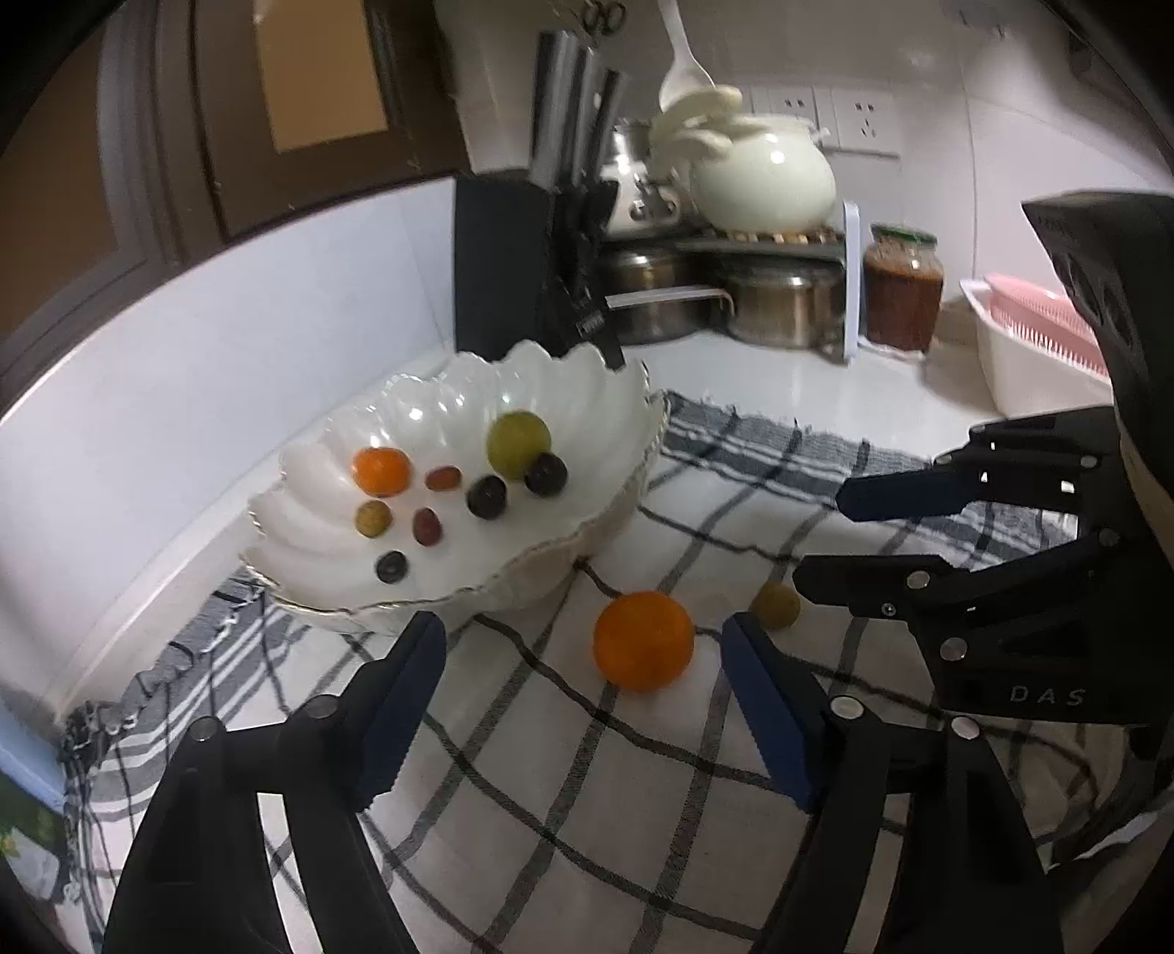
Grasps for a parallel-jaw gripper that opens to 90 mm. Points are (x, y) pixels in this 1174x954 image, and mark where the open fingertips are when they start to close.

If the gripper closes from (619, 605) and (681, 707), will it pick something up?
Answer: Yes

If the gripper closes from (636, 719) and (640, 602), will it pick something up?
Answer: Yes

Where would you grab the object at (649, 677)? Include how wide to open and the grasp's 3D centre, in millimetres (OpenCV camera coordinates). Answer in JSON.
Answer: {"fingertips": [[576, 665], [716, 645]], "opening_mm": 66, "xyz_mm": [30, 72, 197]}

